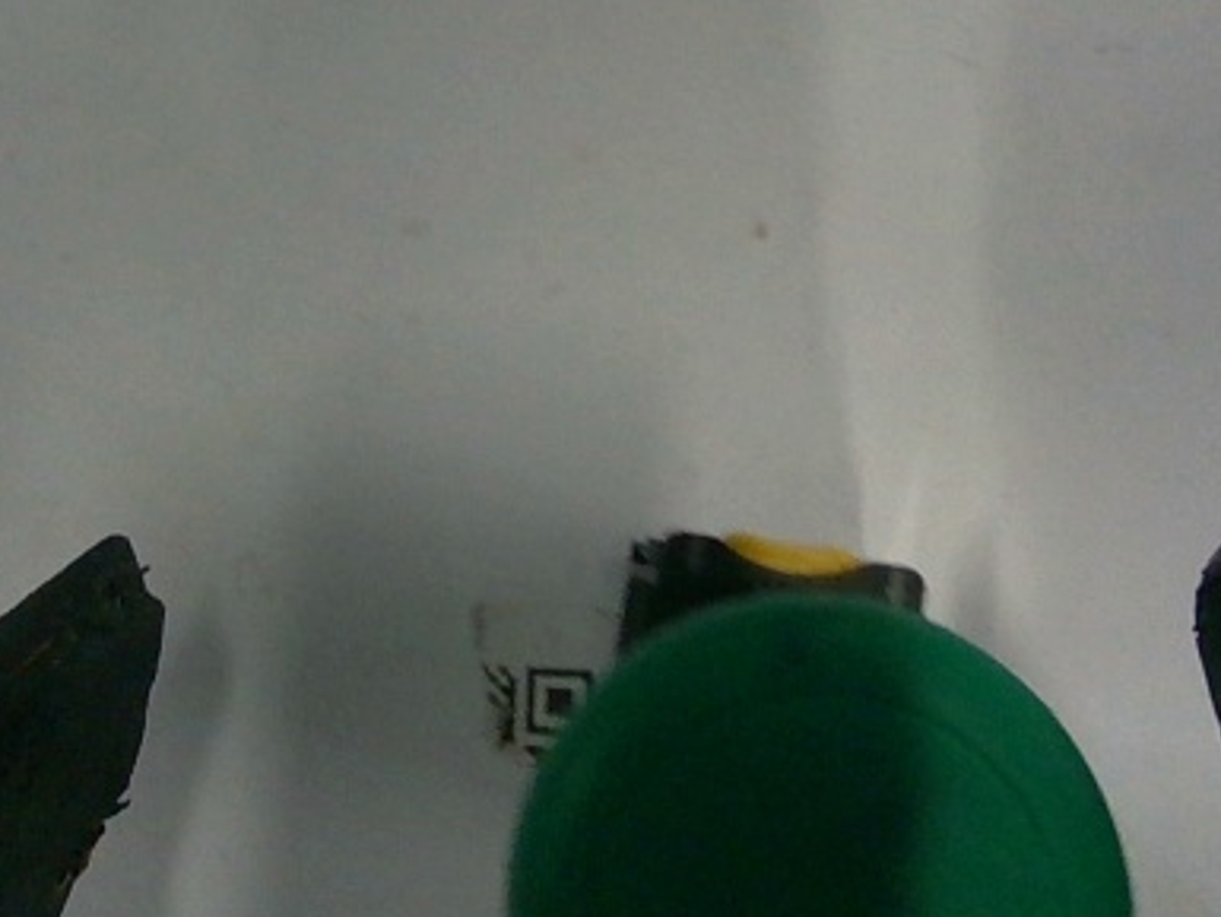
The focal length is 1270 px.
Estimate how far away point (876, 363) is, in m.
0.154
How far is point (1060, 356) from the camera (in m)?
0.153
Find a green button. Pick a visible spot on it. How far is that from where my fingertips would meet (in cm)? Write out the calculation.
Where the fingertips would meet: at (673, 589), depth ≈ 10.1 cm
Green button: at (813, 817), depth ≈ 7.6 cm
Forward = object depth - fingertip depth = 7.6 - 10.1 = -2.5 cm
Right of the fingertips ≈ 0.6 cm
Down from the fingertips ≈ 0.8 cm
Straight-line distance = sqrt(forward^2 + right^2 + down^2) = sqrt((-2.5)^2 + 0.6^2 + 0.8^2) = 2.7 cm
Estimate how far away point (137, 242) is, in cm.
16.3
